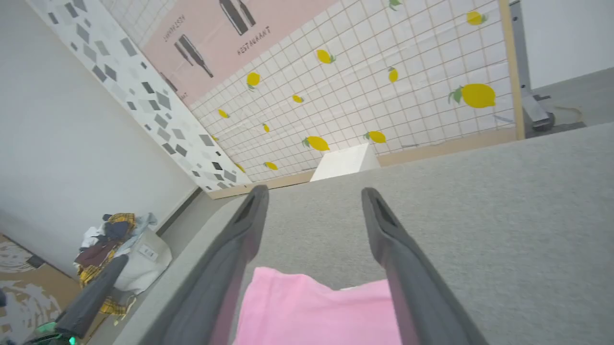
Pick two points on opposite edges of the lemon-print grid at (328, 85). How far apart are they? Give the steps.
Actual size ~ 124.8 cm
Endpoints: (195, 114), (504, 47)
Size in pixels = sqrt((504 - 195)**2 + (114 - 47)**2) = 316 px
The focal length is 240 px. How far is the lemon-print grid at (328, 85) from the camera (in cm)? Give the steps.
Depth = focal length * actual size / size in pixels = 240 * 124.8 / 316 = 94.8 cm
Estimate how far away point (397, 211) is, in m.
0.296
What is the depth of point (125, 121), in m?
1.668
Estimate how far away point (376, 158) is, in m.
0.971
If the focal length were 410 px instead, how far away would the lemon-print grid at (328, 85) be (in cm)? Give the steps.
Depth = focal length * actual size / size in pixels = 410 * 124.8 / 316 = 161.9 cm
